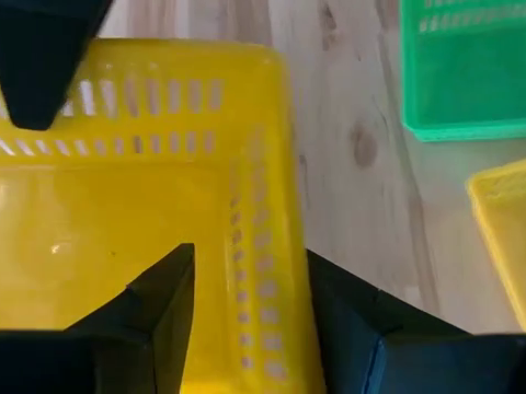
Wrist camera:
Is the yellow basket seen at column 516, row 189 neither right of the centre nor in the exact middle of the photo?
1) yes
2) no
2)
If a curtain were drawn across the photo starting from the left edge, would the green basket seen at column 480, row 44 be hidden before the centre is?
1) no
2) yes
1)
